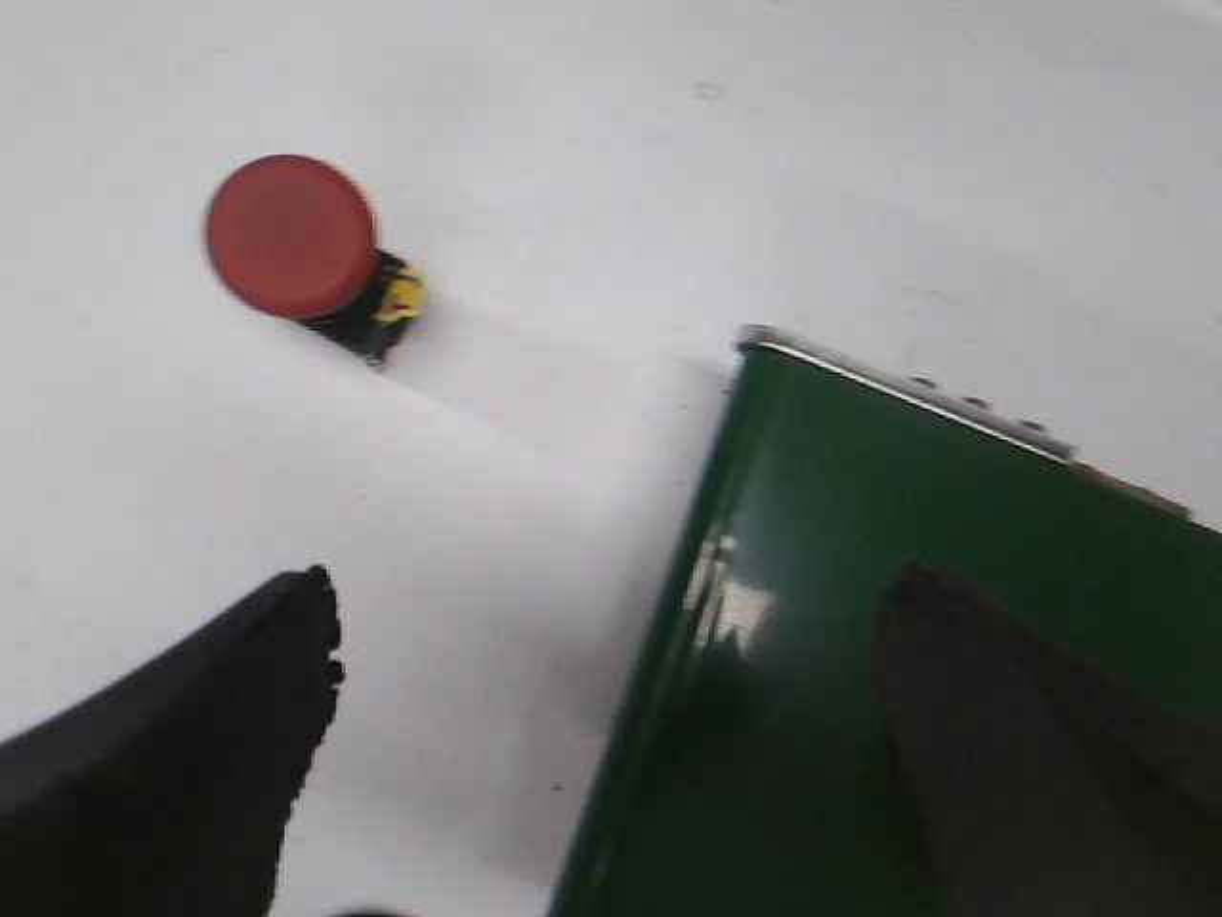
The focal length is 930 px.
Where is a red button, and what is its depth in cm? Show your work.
Location: (291, 224)
Edge pixels: (207, 236), (375, 236)
Size in pixels = 375 - 207 = 168 px
Real size ≈ 3.7 cm
Distance = focal length · real size / size in pixels = 930 · 3.7 / 168 = 20.5 cm
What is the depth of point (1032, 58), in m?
0.32
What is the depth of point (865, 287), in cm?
30.3
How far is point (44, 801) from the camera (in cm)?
6.3
